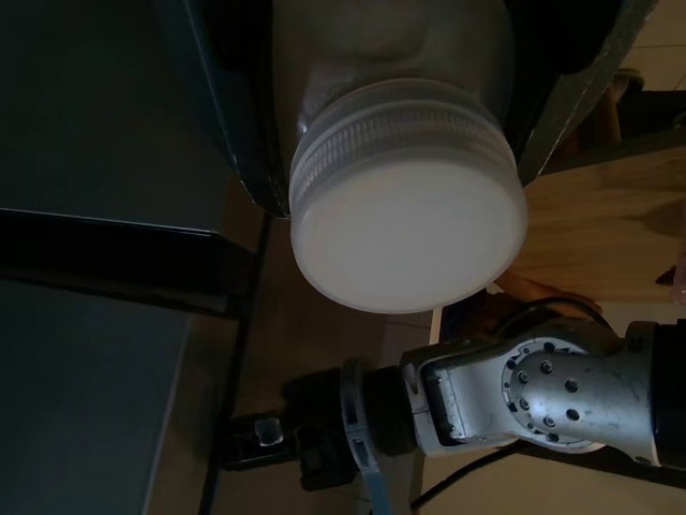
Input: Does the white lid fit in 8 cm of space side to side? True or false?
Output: True
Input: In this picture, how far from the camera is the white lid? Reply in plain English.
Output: Approximately 6.1 cm.
